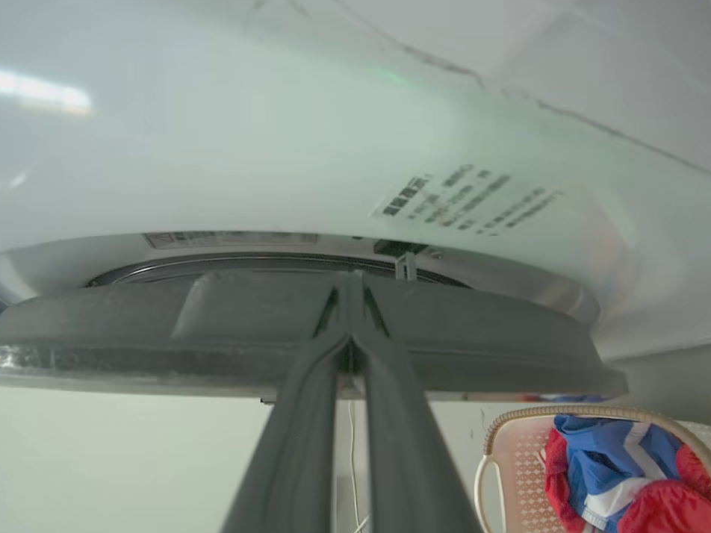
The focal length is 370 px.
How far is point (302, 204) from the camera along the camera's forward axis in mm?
128

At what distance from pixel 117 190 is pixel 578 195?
16.1cm

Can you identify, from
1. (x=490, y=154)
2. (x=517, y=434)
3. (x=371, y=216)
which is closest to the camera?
(x=490, y=154)

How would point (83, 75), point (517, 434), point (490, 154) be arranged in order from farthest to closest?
point (517, 434) → point (490, 154) → point (83, 75)

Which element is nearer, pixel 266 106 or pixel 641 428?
pixel 266 106

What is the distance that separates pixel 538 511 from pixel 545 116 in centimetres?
63.4

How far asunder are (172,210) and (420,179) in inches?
3.39

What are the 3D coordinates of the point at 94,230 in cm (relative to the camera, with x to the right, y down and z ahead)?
(-10.0, -1.4, 13.5)

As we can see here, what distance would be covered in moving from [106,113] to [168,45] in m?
0.029

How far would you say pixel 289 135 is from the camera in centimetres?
10.0

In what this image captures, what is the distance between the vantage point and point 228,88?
3.38 inches

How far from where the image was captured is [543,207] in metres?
0.139

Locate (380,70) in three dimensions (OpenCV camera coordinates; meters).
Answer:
(0.006, -0.047, 0.088)

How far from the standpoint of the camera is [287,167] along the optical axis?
11.1 centimetres

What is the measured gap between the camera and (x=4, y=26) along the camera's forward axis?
68 mm

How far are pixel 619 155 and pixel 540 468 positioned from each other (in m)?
0.599

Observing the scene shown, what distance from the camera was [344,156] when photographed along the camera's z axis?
10.8 cm

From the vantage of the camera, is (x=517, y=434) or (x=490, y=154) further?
(x=517, y=434)

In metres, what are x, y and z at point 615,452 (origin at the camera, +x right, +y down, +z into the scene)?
(0.299, 0.214, 0.422)

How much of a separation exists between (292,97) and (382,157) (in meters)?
0.032

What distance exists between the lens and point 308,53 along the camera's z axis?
0.082 m

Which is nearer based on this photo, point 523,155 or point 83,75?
point 83,75

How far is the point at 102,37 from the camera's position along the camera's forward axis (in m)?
0.072
